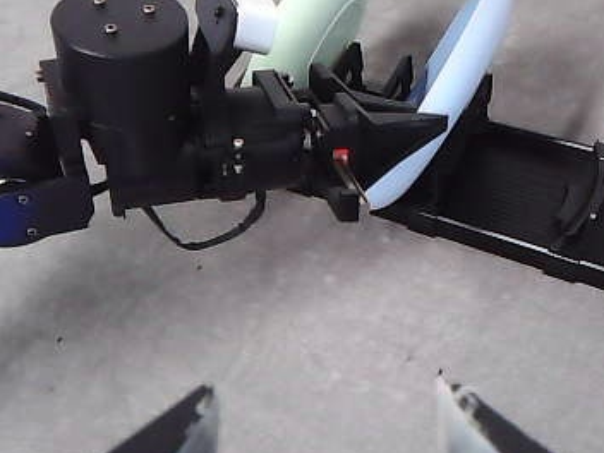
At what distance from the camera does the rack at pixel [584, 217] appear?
I'd say 54.7 cm.
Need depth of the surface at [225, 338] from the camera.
58.5 cm.
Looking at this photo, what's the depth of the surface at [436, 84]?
Roughly 49.3 cm from the viewpoint.
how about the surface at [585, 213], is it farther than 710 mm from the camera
no
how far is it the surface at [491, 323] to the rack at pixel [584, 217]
My estimate is 10.1 cm.
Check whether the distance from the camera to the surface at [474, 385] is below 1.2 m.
yes
